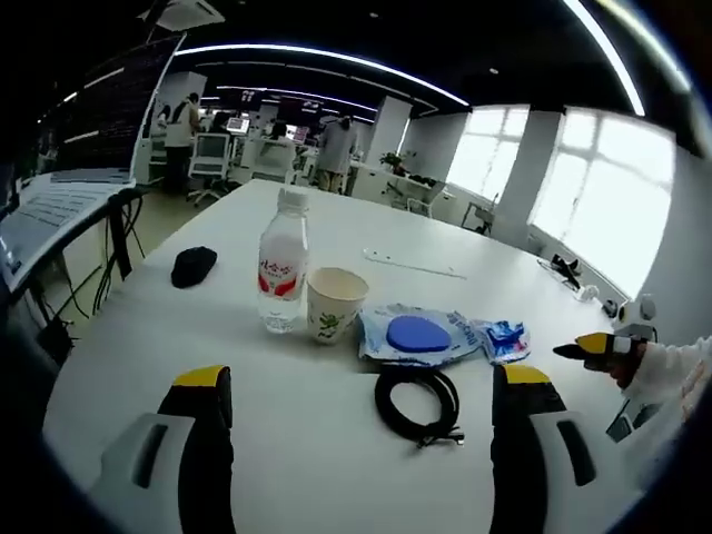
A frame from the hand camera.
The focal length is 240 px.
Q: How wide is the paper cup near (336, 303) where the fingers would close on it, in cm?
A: 6.0 centimetres
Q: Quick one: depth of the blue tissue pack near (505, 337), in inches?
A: 14.6 inches
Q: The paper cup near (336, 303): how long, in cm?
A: 8.8 centimetres
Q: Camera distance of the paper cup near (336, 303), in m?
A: 0.250 metres
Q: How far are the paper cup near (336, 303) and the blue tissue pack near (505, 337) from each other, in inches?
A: 13.2 inches
